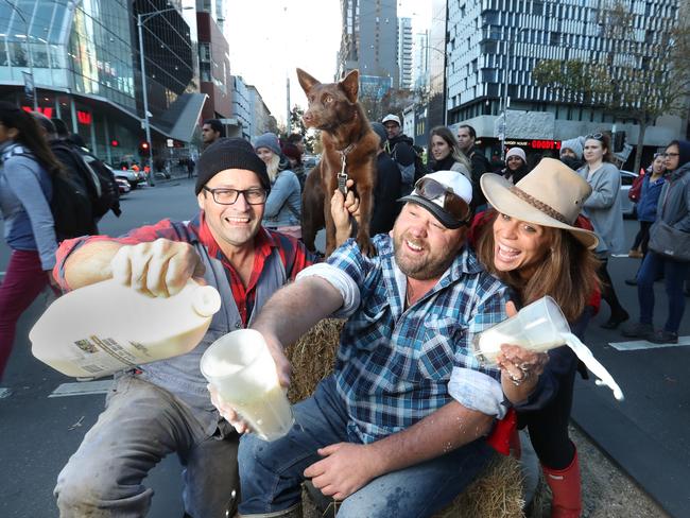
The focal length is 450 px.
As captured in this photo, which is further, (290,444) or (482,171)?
(482,171)

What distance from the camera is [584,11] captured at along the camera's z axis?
4656 centimetres

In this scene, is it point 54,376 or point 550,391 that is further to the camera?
point 54,376

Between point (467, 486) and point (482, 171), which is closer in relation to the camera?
point (467, 486)

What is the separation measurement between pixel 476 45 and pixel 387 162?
167ft

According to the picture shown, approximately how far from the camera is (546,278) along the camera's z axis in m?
1.91

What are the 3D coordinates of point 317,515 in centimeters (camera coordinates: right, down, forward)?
(-15, 141, 245)

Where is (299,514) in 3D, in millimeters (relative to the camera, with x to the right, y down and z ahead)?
(-202, 1144, 1997)

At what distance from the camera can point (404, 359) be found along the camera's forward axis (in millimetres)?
1859

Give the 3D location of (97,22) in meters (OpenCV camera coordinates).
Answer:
(-19.04, -18.14, 34.25)

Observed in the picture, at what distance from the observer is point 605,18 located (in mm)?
31781

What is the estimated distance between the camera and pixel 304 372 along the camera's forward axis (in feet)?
9.73

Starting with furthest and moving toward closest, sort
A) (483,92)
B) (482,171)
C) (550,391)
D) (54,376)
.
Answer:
(483,92), (482,171), (54,376), (550,391)

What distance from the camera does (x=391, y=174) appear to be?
3.36 metres

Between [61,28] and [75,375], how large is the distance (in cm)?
3625

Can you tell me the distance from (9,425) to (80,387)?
2.04 ft

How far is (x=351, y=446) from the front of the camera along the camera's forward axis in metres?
1.69

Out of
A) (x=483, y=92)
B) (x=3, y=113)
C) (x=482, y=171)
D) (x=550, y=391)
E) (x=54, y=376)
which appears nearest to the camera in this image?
(x=550, y=391)

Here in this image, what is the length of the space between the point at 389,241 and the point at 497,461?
1.10 metres

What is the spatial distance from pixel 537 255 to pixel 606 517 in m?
1.55

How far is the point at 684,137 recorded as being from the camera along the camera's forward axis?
125 feet

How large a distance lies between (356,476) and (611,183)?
13.9ft

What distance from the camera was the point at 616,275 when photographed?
23.8 ft
